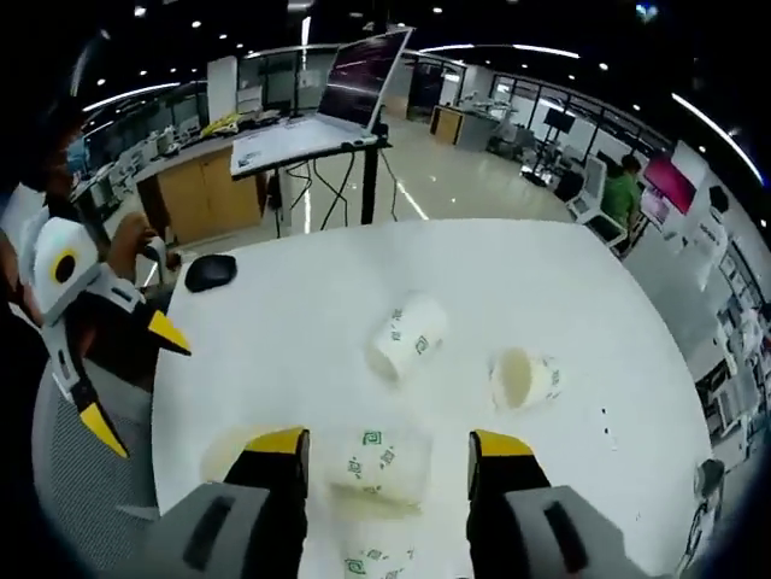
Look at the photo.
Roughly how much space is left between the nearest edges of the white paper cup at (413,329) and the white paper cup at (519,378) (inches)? 3 inches
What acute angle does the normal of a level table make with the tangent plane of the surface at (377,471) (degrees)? 65 deg
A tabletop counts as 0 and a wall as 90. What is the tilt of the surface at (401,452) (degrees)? 11 deg
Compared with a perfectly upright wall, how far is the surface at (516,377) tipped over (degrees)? 6 deg
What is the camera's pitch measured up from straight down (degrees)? 43 deg
